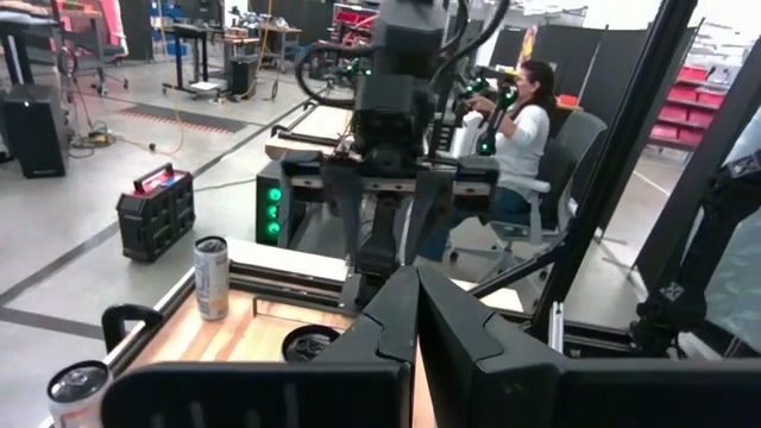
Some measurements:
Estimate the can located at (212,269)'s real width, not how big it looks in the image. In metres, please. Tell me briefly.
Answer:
The estimated width of the can located at (212,269) is 0.056 metres.
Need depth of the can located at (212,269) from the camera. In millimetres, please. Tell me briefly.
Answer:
The z-distance from the camera to the can located at (212,269) is 675 millimetres.
